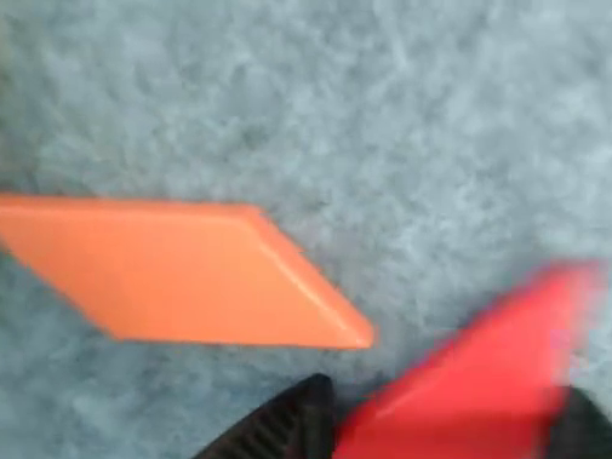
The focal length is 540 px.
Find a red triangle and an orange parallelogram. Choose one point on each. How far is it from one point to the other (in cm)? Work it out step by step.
Red triangle: pixel (491, 362), depth ≈ 10.4 cm
Orange parallelogram: pixel (169, 273), depth ≈ 9.9 cm
Offset across the image ≈ 6.2 cm
Depth offset = 10.4 − 9.9 = 0.5 cm
Distance = √(offset across the image² + depth offset²) = √(6.2² + 0.5²) = 6.2 cm
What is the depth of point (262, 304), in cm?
10.1
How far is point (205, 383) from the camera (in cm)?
11.7
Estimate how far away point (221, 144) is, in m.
0.098
